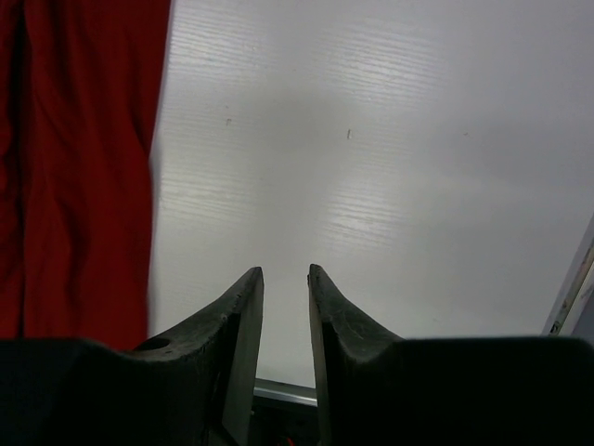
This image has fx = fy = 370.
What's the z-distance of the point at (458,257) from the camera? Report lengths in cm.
29.3

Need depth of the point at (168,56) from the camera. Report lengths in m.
0.264

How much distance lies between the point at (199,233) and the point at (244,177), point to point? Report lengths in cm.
6.4

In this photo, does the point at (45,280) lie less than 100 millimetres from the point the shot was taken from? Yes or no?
No

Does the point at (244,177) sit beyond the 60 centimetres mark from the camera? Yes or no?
No

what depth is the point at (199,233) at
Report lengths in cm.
30.9

